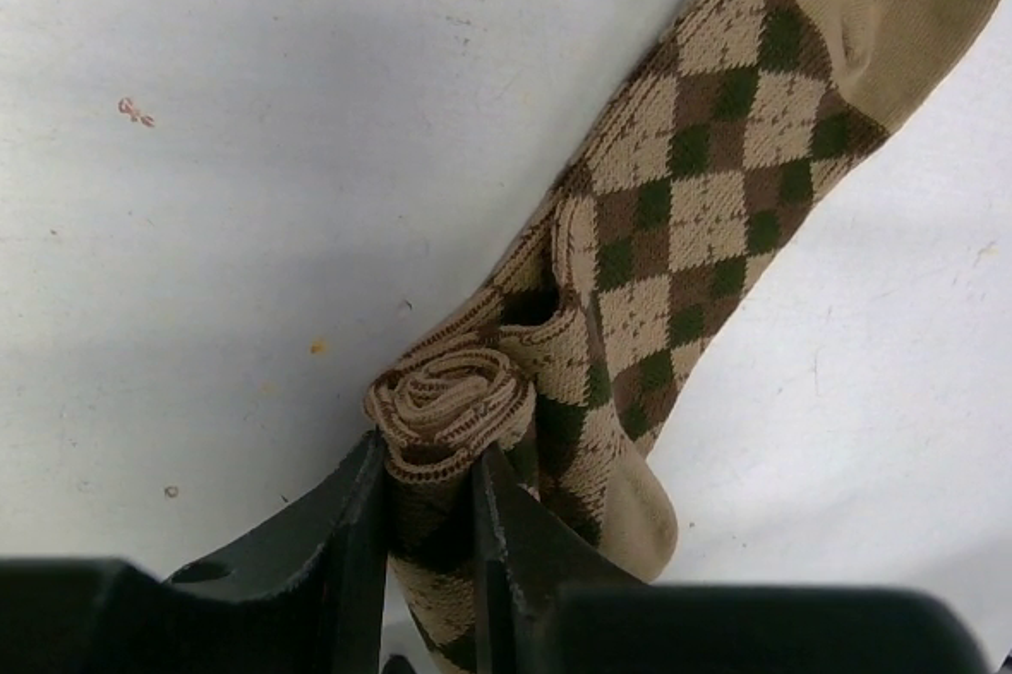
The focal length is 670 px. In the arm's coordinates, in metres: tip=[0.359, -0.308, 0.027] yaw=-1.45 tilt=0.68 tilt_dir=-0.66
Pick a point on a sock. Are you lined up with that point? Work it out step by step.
Sock: pixel (803, 55)
Where the gripper would land if lowered straight down: (401, 416)
Offset right in the image ≈ 0.104 m
Offset up in the image ≈ 0.081 m
Image right, in the arm's axes = (cos(yaw), sin(yaw)) = (cos(-1.45), sin(-1.45)) = (0.121, -0.993)
Image up, in the arm's axes = (-sin(yaw), cos(yaw)) = (0.993, 0.121)
Move = offset right × image right + offset up × image up = 0.104 × (0.121, -0.993) + 0.081 × (0.993, 0.121) = (0.093, -0.093) m
New position = tip + move = (0.359, -0.308) + (0.093, -0.093) = (0.452, -0.401) m
Length of the move = √(0.093² + (-0.093)²) = 0.132 m
Lined up (within 0.02 m)? 0.132 ≥ 0.02, so no
